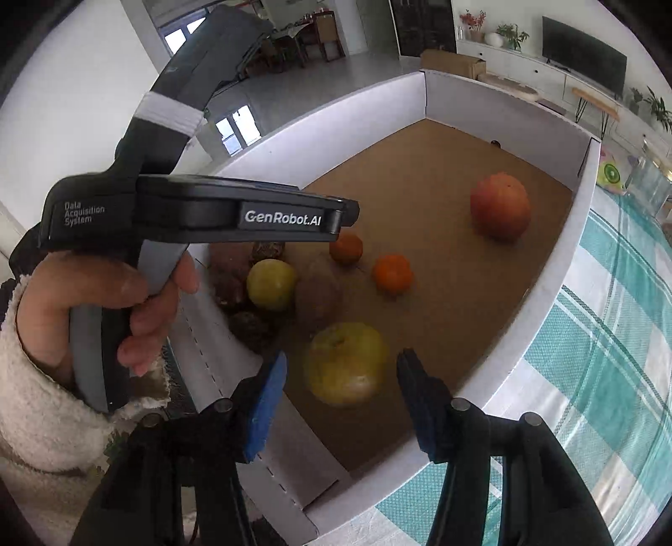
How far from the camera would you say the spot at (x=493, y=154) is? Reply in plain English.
The photo places the spot at (x=493, y=154) at a depth of 28.3cm.
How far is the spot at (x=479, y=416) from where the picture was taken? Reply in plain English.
By my estimate, the spot at (x=479, y=416) is 6.6cm from the camera.
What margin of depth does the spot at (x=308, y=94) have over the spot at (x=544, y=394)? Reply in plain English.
In this image, the spot at (x=308, y=94) is behind the spot at (x=544, y=394) by roughly 190.2cm.
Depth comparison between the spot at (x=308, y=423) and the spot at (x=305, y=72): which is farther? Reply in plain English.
Comparing the spot at (x=308, y=423) with the spot at (x=305, y=72), the object at greater depth is the spot at (x=305, y=72).
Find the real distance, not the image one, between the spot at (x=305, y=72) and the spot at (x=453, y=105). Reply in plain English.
The distance of the spot at (x=305, y=72) from the spot at (x=453, y=105) is about 357.7cm.
